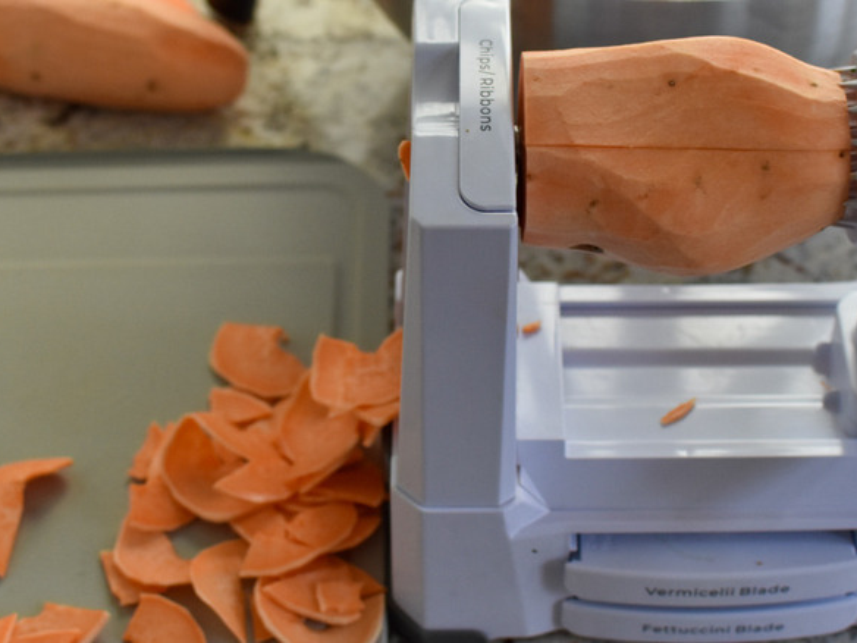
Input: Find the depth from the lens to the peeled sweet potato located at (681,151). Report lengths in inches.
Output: Roughly 21.7in.
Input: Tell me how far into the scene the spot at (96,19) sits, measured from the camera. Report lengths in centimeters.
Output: Roughly 87.2cm.
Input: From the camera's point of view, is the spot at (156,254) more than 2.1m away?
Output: No.
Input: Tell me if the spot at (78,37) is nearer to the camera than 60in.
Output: Yes.
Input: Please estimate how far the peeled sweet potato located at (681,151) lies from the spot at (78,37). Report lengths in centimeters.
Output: Roughly 41.9cm.
